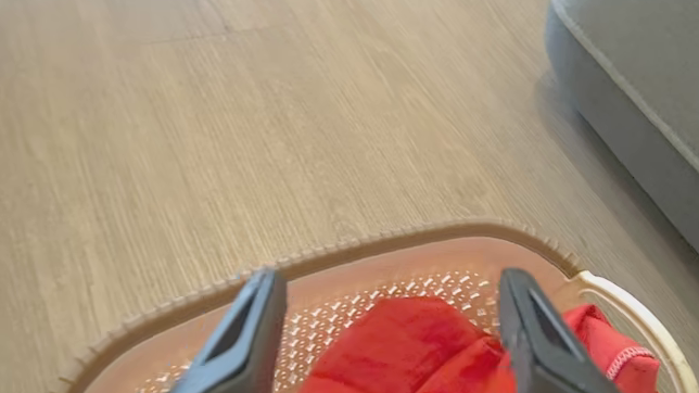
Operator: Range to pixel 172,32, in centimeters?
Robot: 59.0 cm.
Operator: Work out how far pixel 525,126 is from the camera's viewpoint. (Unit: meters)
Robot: 0.597 m.
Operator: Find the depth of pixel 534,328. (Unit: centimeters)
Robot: 8.6 cm.
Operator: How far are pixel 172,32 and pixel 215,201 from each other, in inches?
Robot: 8.7 in.
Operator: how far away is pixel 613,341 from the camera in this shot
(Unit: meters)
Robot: 0.270 m.
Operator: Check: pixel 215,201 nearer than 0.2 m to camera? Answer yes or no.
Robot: No.
